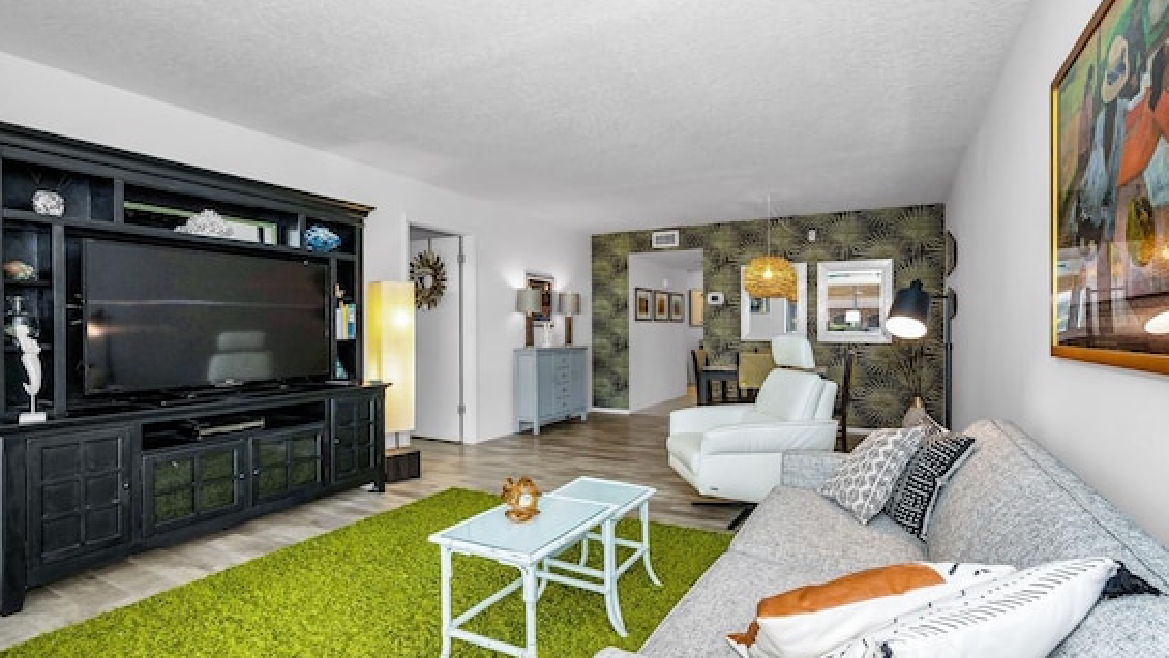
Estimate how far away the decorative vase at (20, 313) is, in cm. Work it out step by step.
Endpoints: (16, 294), (16, 336)
True span: about 19.8 cm
Span in pixels = 336 - 294 = 42 px
Focal length: about 630 px
Depth = focal length * true span / span in pixels = 630 * 19.8 / 42 = 297.0 cm
